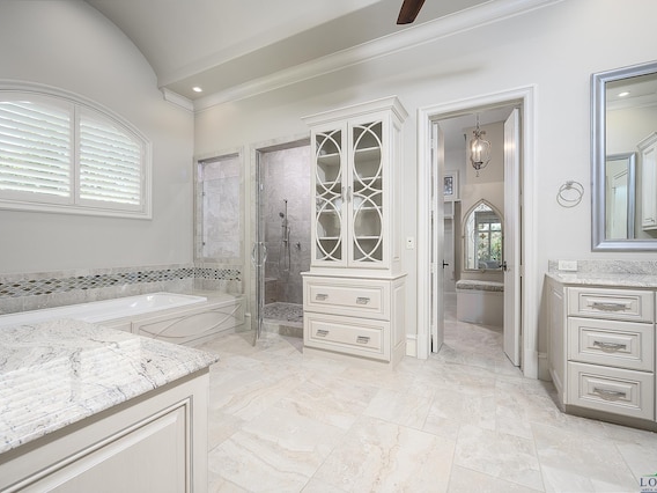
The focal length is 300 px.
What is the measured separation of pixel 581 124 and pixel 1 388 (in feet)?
10.6

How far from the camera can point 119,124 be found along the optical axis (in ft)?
11.6

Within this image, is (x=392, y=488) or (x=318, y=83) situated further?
(x=318, y=83)

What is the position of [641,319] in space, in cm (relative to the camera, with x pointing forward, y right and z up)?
(163, 178, -42)

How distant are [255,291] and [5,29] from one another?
10.6 ft

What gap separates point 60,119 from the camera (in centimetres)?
308

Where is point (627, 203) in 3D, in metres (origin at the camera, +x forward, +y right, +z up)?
(2.05, 2.14, 0.31)

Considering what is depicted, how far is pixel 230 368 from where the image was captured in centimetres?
267

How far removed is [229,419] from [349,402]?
0.77m

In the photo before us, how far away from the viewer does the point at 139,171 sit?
12.2ft

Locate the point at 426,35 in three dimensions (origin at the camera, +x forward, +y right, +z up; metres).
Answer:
(2.68, 0.89, 1.89)

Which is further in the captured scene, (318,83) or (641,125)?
(318,83)

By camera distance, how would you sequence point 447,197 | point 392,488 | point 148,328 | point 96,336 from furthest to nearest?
point 447,197, point 148,328, point 392,488, point 96,336

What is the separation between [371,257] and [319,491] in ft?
5.69

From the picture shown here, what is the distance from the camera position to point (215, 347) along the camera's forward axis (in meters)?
3.23

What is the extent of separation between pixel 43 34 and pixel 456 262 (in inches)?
250

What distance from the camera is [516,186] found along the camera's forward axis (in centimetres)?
250

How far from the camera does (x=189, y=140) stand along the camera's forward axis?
4.30 metres

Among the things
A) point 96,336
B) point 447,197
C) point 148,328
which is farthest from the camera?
point 447,197

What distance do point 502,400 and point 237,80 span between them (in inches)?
163

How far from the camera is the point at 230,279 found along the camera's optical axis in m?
3.97

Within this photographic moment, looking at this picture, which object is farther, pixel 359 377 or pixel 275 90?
pixel 275 90

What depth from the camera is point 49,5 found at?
2993mm
